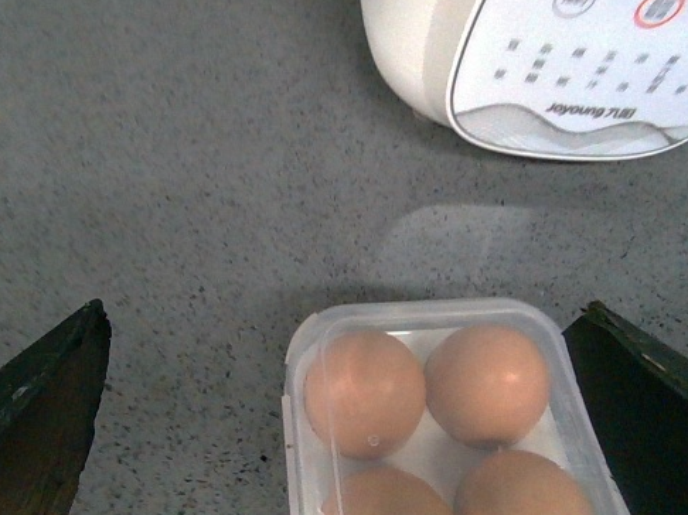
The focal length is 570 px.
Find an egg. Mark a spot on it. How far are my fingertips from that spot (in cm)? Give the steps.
Where the fingertips would meet: at (337, 322), depth ≈ 10.2 cm
Egg: at (364, 391), depth ≈ 17.7 cm
Ahead = object depth − fingertip depth = 17.7 − 10.2 = 7.5 cm
Right of the fingertips ≈ 1.5 cm
Down from the fingertips ≈ 3.7 cm
Distance = √(ahead² + right² + down²) = √(7.5² + 1.5² + 3.7²) = 8.5 cm
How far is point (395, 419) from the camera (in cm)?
17.5
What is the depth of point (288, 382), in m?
0.188
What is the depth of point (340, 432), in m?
0.170
